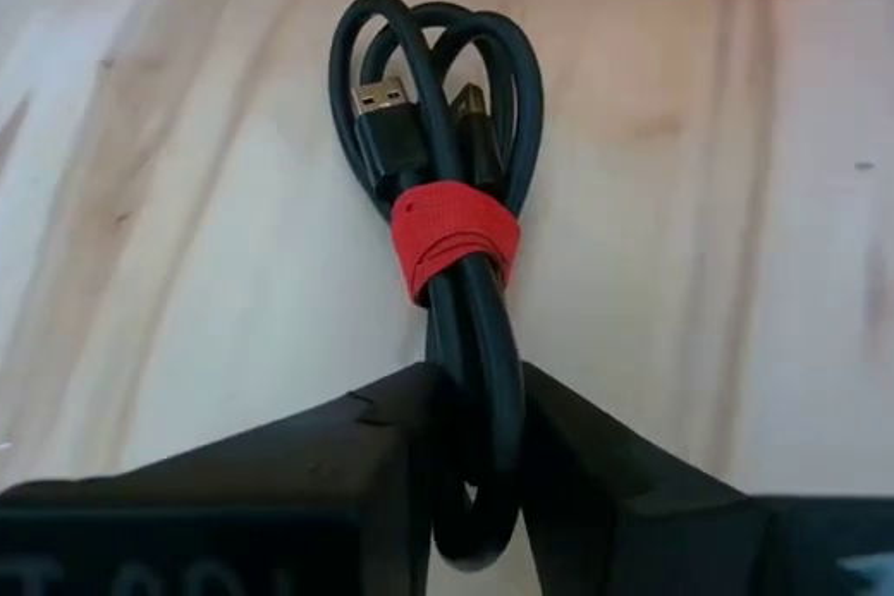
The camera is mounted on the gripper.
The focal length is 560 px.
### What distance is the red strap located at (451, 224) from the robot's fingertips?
3.3 cm.

